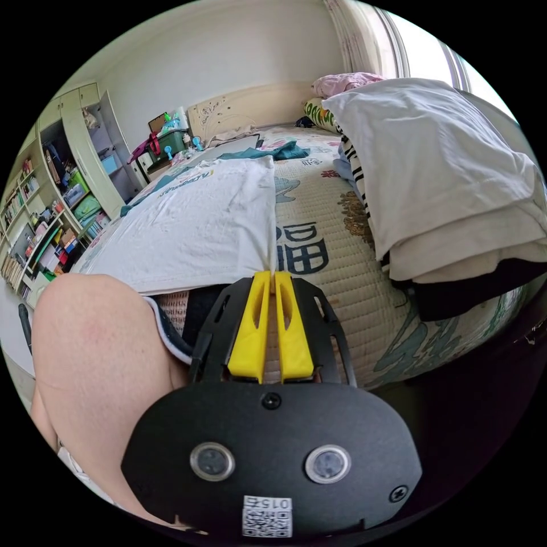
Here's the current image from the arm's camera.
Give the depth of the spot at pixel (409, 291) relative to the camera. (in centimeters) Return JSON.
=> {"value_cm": 12.8}
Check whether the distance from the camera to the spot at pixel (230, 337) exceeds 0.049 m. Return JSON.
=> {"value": true}
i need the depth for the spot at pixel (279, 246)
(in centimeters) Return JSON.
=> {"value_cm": 19.4}
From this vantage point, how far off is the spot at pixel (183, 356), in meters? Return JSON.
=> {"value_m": 0.107}
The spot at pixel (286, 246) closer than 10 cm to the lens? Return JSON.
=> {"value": false}
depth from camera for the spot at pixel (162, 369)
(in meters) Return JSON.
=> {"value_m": 0.098}
